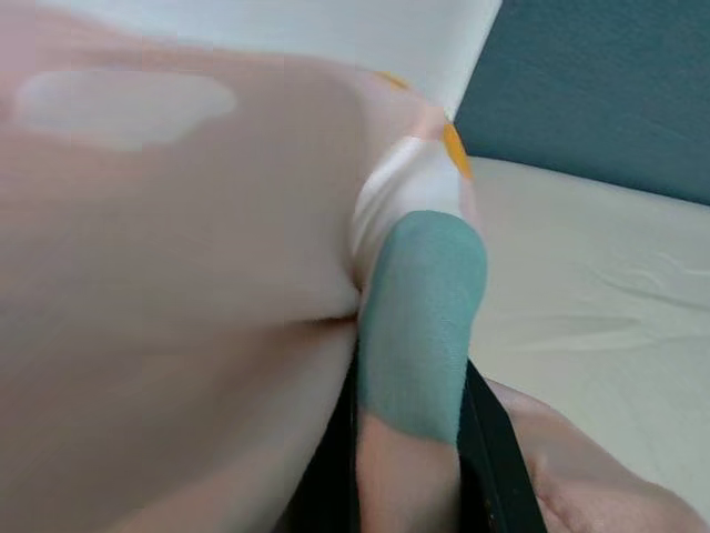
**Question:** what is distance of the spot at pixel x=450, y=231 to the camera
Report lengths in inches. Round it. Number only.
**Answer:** 3

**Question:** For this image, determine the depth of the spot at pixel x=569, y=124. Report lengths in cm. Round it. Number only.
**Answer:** 38

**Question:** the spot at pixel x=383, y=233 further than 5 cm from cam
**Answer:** Yes.

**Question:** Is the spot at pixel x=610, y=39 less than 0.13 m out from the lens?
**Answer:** No.

